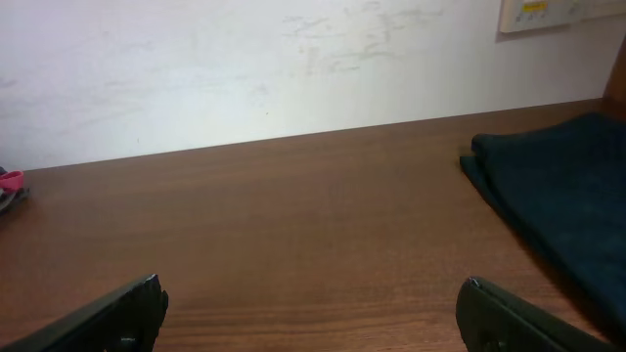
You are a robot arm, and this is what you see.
How far is the navy cloth at (546, 174) from my fingertips? [inches] Leave out the unit.
Answer:
16.1
